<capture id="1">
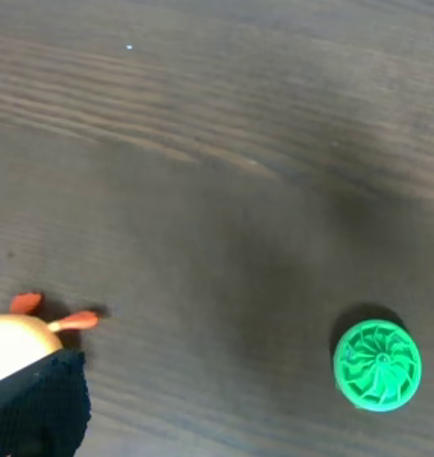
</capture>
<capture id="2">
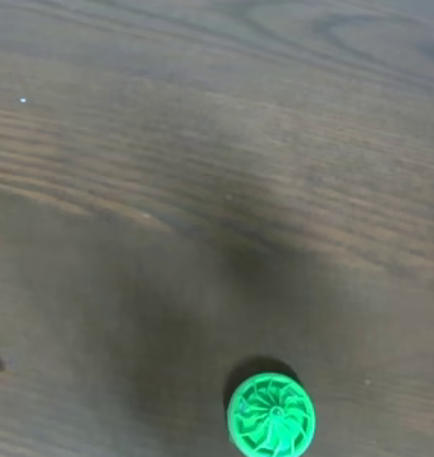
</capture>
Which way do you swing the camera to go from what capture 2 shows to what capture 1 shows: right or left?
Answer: left
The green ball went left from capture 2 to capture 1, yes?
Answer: no
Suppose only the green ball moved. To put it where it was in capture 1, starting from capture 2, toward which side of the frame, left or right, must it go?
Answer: right
